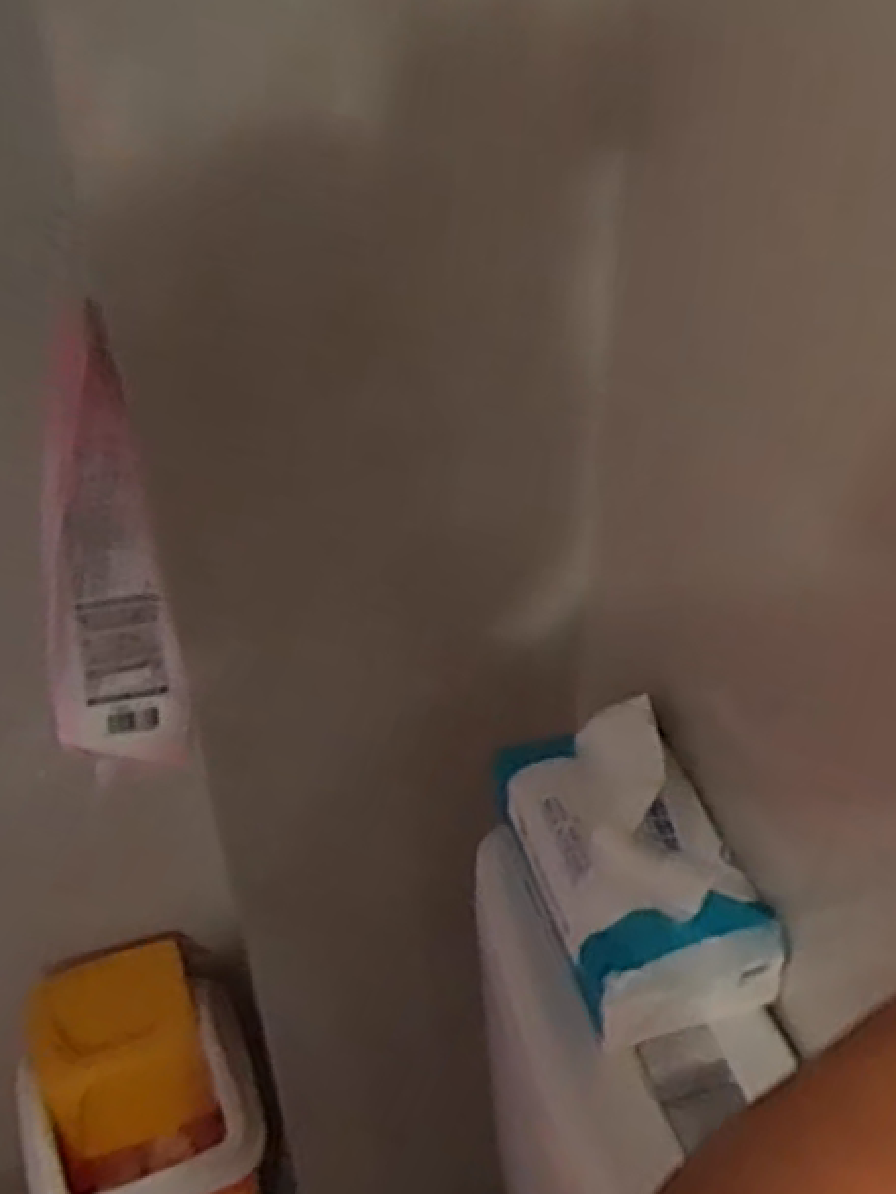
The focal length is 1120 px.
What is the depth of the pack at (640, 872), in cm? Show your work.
Edges: (591, 718), (720, 1020)
Actual span ~ 16.4 cm
Span in pixels = sqrt((720 - 591)**2 + (1020 - 718)**2) = 328 px
Depth = focal length * actual span / span in pixels = 1120 * 16.4 / 328 = 56.0 cm
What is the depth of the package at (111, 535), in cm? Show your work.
Edges: (84, 303), (140, 762)
Actual span ~ 26.7 cm
Span in pixels = sqrt((140 - 84)**2 + (762 - 303)**2) = 462 px
Depth = focal length * actual span / span in pixels = 1120 * 26.7 / 462 = 64.7 cm
